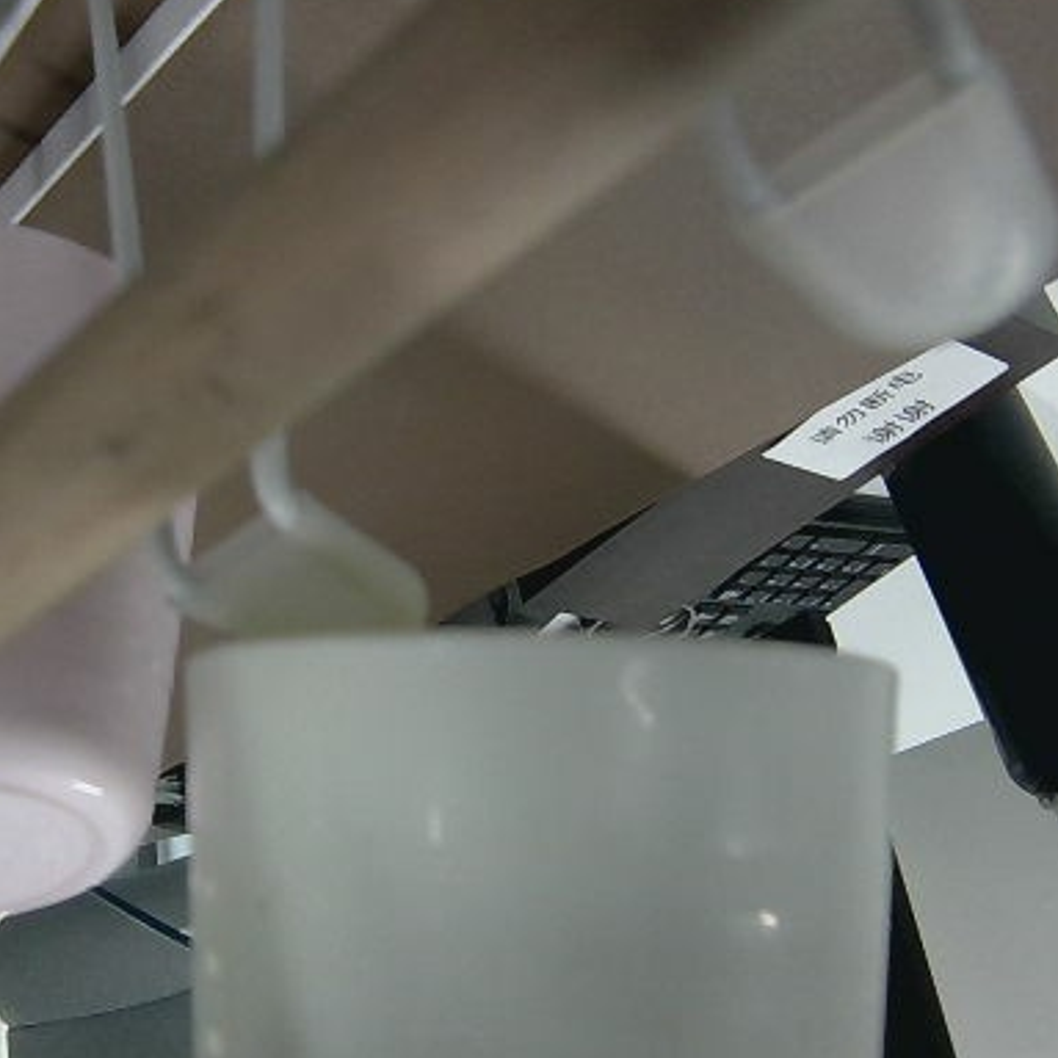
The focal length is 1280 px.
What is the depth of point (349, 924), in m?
0.096
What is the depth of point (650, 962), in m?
0.094
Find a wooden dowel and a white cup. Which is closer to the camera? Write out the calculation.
Wooden dowel: at (570, 51), depth ≈ 6.1 cm
White cup: at (540, 899), depth ≈ 9.3 cm
Compare the depths: 6.1 < 9.3
Closer to the camera: wooden dowel
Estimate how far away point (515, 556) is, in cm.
45.4
